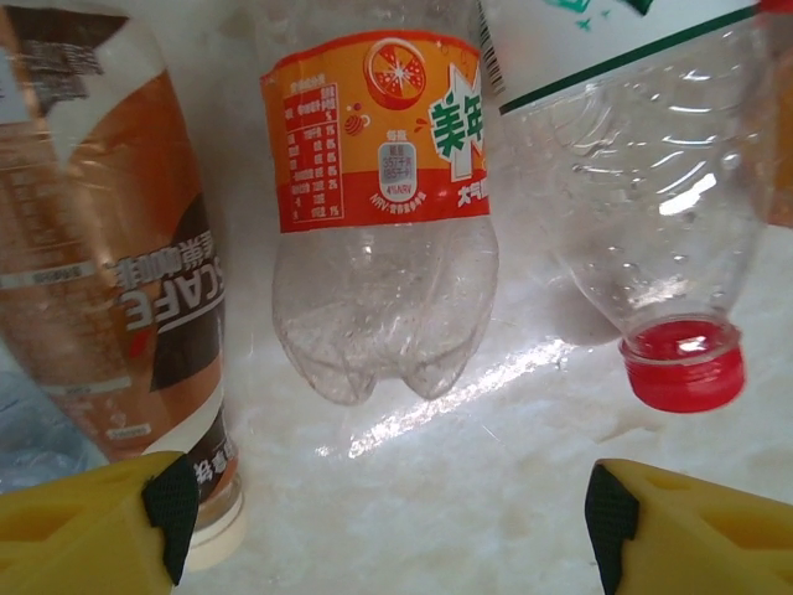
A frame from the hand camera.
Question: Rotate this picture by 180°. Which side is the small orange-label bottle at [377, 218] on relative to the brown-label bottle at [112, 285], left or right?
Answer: left

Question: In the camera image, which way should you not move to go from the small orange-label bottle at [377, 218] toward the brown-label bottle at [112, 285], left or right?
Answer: right

